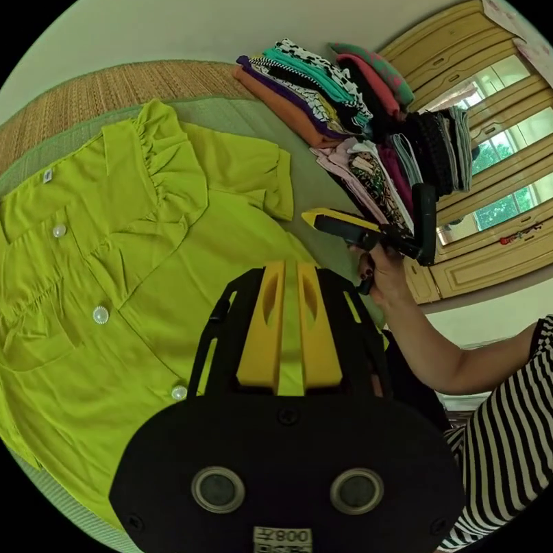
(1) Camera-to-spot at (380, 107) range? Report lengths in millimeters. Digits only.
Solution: 746
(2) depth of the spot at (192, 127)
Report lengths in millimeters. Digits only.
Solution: 401
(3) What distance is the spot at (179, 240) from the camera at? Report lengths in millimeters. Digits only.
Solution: 334
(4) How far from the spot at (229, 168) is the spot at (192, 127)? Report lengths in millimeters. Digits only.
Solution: 183
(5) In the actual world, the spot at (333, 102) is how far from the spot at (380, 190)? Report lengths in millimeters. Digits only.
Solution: 380
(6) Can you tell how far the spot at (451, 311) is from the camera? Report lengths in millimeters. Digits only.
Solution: 1563
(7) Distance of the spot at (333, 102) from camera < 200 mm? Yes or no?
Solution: No
